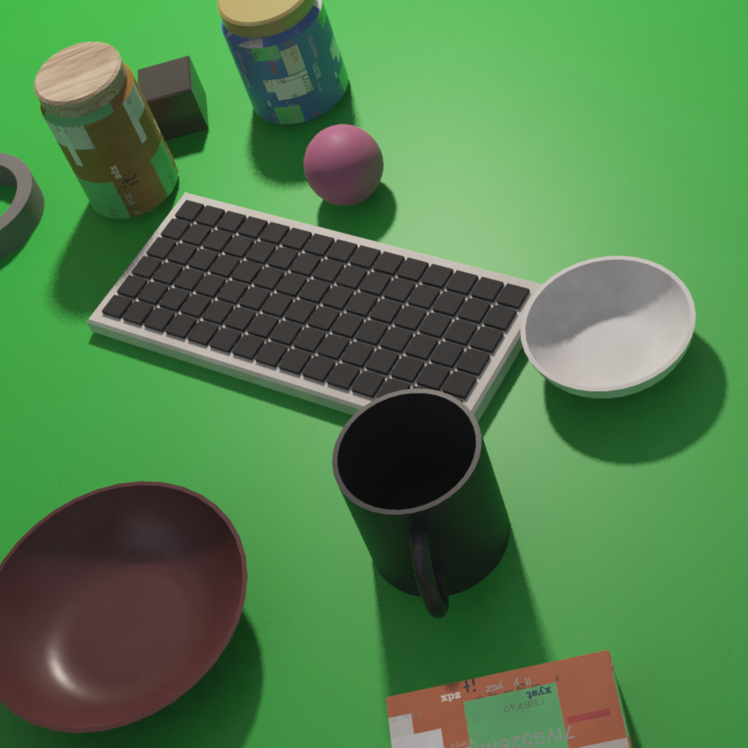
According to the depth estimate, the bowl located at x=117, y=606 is 97.0 cm from the camera.
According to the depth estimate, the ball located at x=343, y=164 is 109.9 cm from the camera.
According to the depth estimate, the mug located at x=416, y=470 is 96.3 cm from the camera.
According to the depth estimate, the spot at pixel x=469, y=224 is 110.1 cm from the camera.
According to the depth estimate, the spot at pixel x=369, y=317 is 104.9 cm from the camera.
